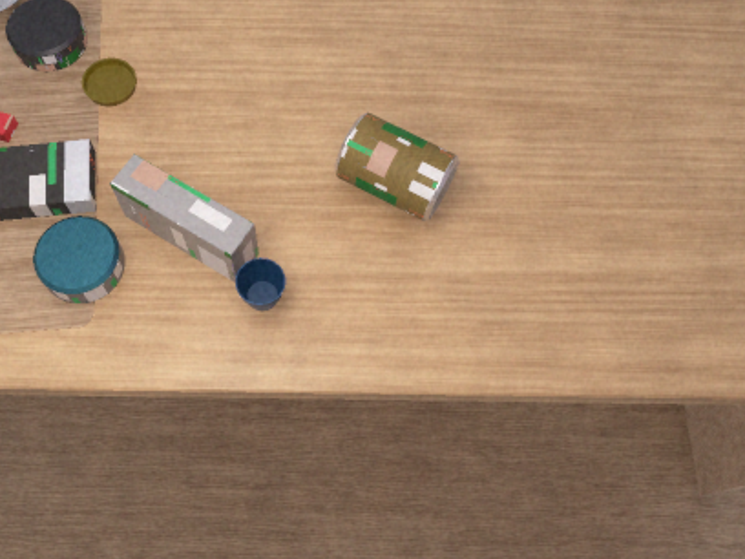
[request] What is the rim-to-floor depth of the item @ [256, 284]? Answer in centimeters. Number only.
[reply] 3.8
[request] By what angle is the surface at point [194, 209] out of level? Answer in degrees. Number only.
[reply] 0
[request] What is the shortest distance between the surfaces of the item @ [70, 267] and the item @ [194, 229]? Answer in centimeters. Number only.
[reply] 2.6
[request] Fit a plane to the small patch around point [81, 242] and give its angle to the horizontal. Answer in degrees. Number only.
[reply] 0
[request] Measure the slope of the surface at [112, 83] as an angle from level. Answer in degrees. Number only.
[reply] 0
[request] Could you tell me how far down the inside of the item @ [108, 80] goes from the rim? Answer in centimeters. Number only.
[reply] 0.7
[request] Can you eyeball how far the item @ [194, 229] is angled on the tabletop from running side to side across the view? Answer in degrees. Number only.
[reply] 31
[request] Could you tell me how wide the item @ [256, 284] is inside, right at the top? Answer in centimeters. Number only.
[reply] 4.6
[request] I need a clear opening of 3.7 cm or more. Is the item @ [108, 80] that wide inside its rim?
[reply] Yes.
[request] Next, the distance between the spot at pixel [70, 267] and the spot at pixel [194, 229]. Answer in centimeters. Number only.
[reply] 13.3
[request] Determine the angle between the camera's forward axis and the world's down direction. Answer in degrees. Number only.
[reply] 23
